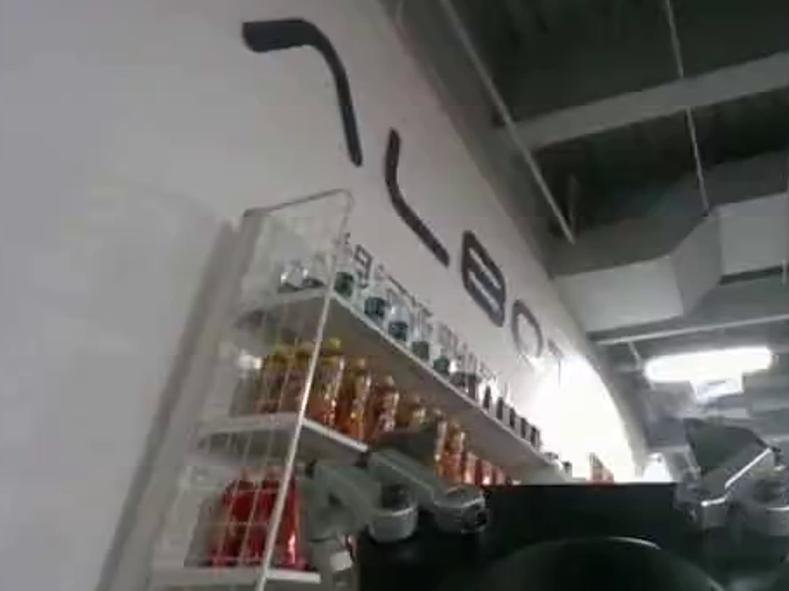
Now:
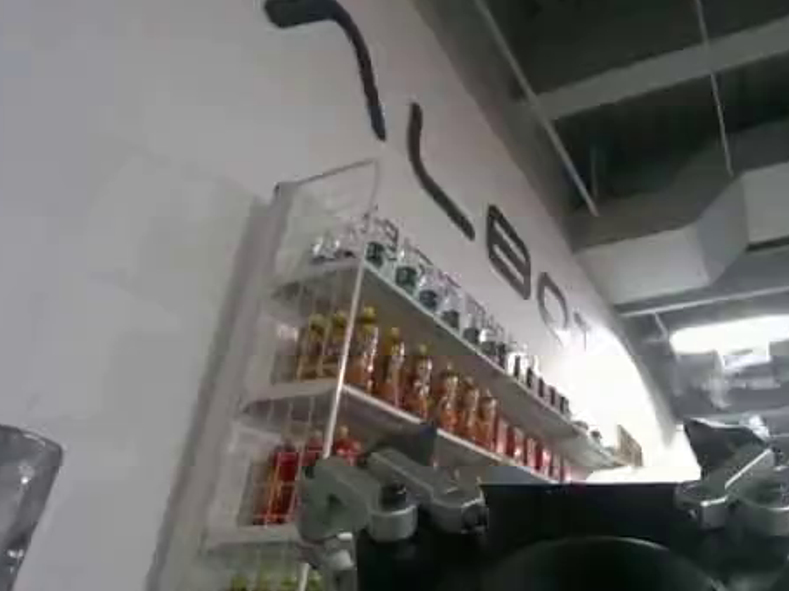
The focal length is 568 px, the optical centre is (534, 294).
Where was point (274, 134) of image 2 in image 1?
[246, 159]
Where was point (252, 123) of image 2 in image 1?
[223, 148]
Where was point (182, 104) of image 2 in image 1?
[150, 128]
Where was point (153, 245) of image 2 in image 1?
[111, 271]
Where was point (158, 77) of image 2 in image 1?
[126, 99]
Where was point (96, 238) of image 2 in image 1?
[49, 264]
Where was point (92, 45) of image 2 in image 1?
[57, 66]
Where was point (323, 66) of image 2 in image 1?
[300, 92]
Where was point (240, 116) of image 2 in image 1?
[210, 141]
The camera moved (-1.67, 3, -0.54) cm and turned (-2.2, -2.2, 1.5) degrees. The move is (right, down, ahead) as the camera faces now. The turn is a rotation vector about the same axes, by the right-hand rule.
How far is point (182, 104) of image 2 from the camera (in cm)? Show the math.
Same point in image 1: (150, 128)
Lens distortion: small
With the camera's turn undone = (150, 128) rotated by (2.2, 2.2, -1.5) degrees = (172, 118)
Disparity in y = 118 - 104 = 14 px
Pixels from centre = 118 - 294 = -176 px
Depth = (focal length × move down - pixels from centre × move ahead) / disparity = (568 × 3 - (-176) × (-0.54)) / 14 = (1704 - 95.04) / 14 = 1608.96 / 14 = 114.9 cm
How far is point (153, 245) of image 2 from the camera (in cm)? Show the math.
Same point in image 1: (111, 271)
Lens distortion: small
With the camera's turn undone = (111, 271) rotated by (2.2, 2.2, -1.5) degrees = (143, 261)
Disparity in y = 261 - 245 = 16 px
Pixels from centre = 261 - 294 = -33 px
Depth = (focal length × move down - pixels from centre × move ahead) / disparity = (568 × 3 - (-33) × (-0.54)) / 16 = (1704 - 17.82) / 16 = 1686.18 / 16 = 105.4 cm
